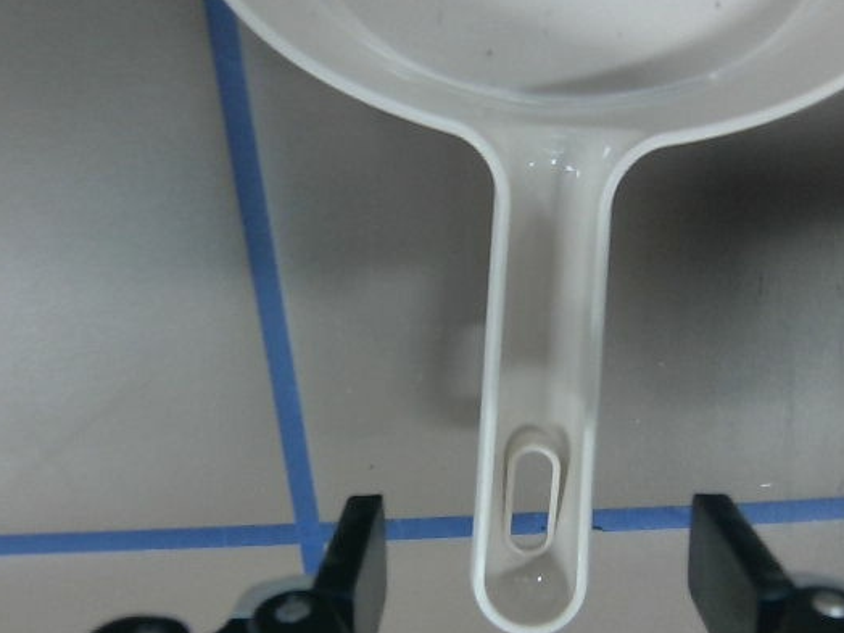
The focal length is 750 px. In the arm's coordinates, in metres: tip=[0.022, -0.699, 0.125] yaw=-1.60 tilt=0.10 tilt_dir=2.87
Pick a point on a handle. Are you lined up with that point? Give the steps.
Handle: at (558, 179)
Where the gripper would land: (536, 424)
Offset right in the image ≈ 0.005 m
Offset up in the image ≈ 0.065 m
Image right, in the arm's axes = (cos(yaw), sin(yaw)) = (cos(-1.60), sin(-1.60)) = (-0.029, -1.000)
Image up, in the arm's axes = (-sin(yaw), cos(yaw)) = (1.000, -0.029)
Move = offset right × image right + offset up × image up = 0.005 × (-0.029, -1.000) + 0.065 × (1.000, -0.029) = (0.065, -0.007) m
New position = tip + move = (0.022, -0.699) + (0.065, -0.007) = (0.087, -0.706) m
Distance to move = √(0.065² + (-0.007)²) = 0.065 m
Lined up (within 0.02 m)? 0.065 ≥ 0.02, so no
